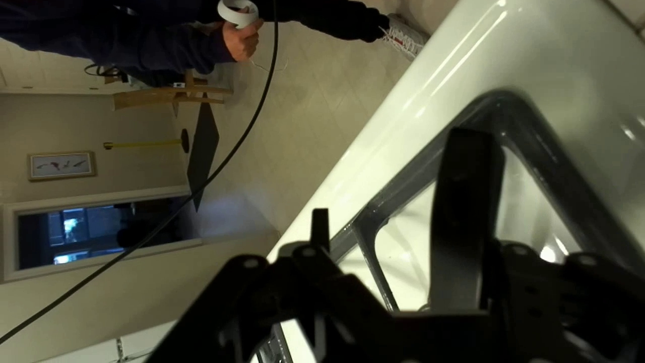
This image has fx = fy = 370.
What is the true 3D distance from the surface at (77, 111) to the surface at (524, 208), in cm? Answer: 590.0cm
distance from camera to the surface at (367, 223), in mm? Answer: 278mm
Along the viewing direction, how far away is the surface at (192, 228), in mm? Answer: 5268mm
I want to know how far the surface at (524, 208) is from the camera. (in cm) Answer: 17.5cm
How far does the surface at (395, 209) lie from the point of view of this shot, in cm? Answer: 25.2cm
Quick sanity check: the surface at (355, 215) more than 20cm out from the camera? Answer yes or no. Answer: yes
